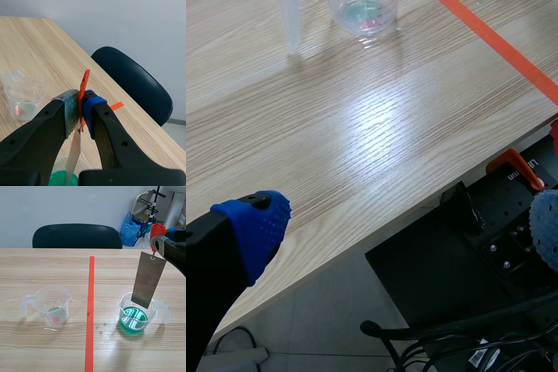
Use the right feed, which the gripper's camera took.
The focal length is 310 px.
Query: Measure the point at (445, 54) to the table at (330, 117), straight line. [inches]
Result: around 5.7 inches
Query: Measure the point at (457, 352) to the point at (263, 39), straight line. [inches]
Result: around 17.8 inches
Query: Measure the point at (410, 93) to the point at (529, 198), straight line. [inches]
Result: around 11.6 inches
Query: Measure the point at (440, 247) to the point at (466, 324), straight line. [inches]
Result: around 4.6 inches
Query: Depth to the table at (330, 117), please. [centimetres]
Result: around 29.8 centimetres
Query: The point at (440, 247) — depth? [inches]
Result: around 18.5 inches
